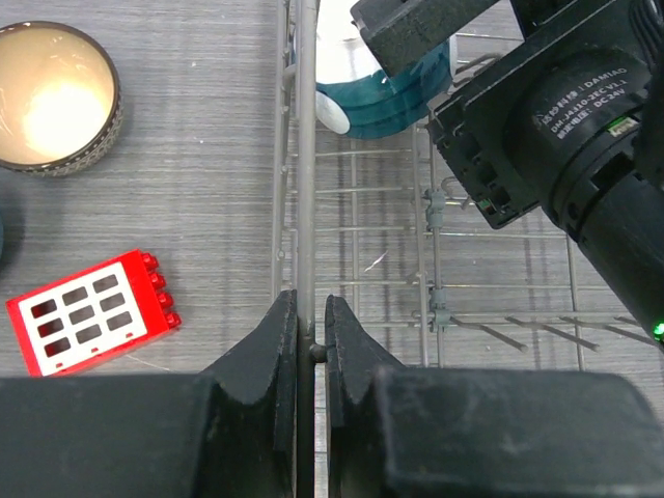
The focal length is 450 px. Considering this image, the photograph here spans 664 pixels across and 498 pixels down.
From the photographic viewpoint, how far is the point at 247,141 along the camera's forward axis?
1.229 ft

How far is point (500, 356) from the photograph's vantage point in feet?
1.19

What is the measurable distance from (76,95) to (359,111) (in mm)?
226

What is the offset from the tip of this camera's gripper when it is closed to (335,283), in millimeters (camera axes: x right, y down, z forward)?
(10, 9, 208)

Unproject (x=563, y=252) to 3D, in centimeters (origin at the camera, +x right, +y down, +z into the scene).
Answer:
(19.8, 0.3, 38.6)

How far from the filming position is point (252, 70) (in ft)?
1.27

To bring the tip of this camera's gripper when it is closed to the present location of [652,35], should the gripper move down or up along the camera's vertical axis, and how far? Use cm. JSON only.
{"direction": "up", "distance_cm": 9.7}

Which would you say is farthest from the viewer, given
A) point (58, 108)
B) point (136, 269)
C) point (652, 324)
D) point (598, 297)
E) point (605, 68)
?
point (598, 297)

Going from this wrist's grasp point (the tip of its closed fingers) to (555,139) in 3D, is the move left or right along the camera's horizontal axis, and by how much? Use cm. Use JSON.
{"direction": "right", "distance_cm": 8.5}

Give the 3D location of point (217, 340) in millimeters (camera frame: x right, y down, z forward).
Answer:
(-88, 70, 340)

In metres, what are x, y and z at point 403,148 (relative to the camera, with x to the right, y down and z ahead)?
(0.061, -0.086, 0.388)

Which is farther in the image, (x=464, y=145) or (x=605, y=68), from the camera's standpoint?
(x=464, y=145)

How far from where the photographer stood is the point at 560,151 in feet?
0.51

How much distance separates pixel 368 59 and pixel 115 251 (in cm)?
23.6

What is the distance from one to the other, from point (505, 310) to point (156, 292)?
273 mm

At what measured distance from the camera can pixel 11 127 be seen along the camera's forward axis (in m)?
0.32

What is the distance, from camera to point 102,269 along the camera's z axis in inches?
12.17

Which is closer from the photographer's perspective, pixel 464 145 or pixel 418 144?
pixel 464 145

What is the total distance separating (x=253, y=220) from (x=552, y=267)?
25.3cm

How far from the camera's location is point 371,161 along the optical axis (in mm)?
383

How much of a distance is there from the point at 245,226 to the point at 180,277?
6.5cm

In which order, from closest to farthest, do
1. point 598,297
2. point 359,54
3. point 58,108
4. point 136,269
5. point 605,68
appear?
point 605,68, point 359,54, point 136,269, point 58,108, point 598,297

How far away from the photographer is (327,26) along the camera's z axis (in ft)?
0.89

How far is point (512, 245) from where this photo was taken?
383 millimetres

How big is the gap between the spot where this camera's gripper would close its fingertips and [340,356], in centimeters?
5.9

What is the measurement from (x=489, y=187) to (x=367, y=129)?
0.368 feet

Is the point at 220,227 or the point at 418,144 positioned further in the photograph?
the point at 418,144
